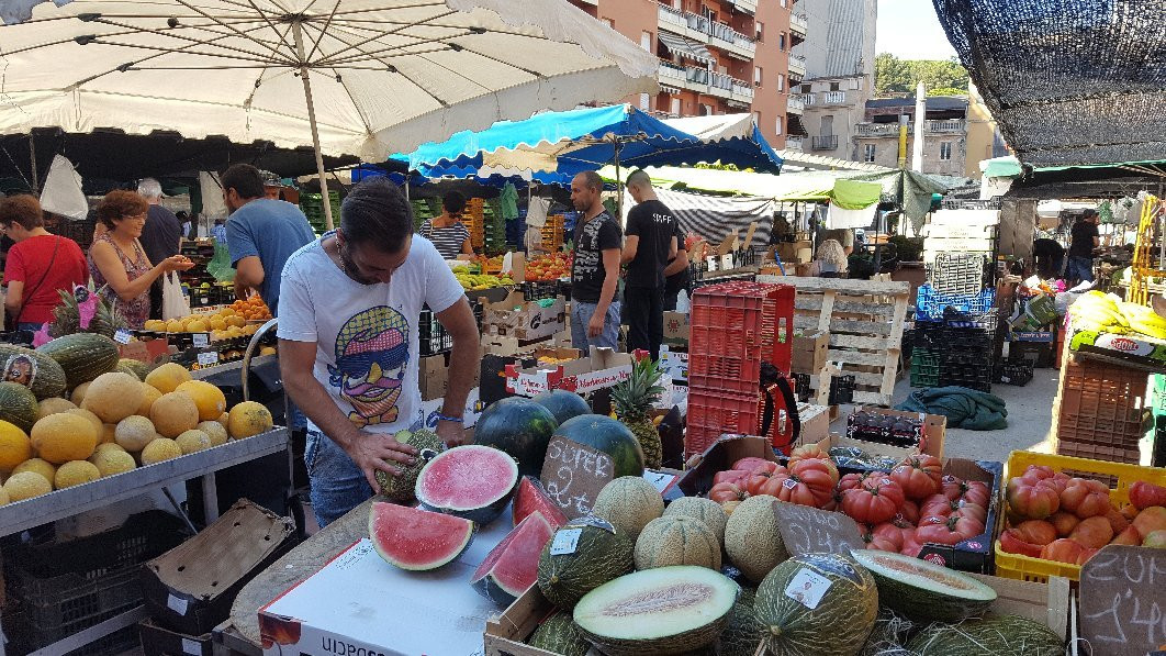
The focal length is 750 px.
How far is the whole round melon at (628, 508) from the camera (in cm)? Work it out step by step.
Edge pixels: (608, 482), (658, 517)
Real size ≈ 17.5 cm
Size in pixels = √((658 − 608)² + (517 − 482)²) = 61 px
Depth = focal length × real size / size in pixels = 750 × 17.5 / 61 = 215.2 cm
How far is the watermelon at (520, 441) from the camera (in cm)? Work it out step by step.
Edge pixels: (479, 417), (544, 459)
Real size ≈ 27.1 cm
Size in pixels = √((544 − 479)² + (459 − 417)²) = 77 px
Depth = focal length × real size / size in pixels = 750 × 27.1 / 77 = 264.0 cm
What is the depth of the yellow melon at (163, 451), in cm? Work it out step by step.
Edge pixels: (140, 458), (180, 448)
Real size ≈ 16.5 cm
Size in pixels = √((180 − 140)² + (458 − 448)²) = 41 px
Depth = focal length × real size / size in pixels = 750 × 16.5 / 41 = 301.8 cm
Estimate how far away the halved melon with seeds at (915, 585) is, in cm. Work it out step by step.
Edge pixels: (850, 555), (996, 598)
Real size ≈ 35.8 cm
Size in pixels = √((996 − 850)² + (598 − 555)²) = 152 px
Depth = focal length × real size / size in pixels = 750 × 35.8 / 152 = 176.6 cm
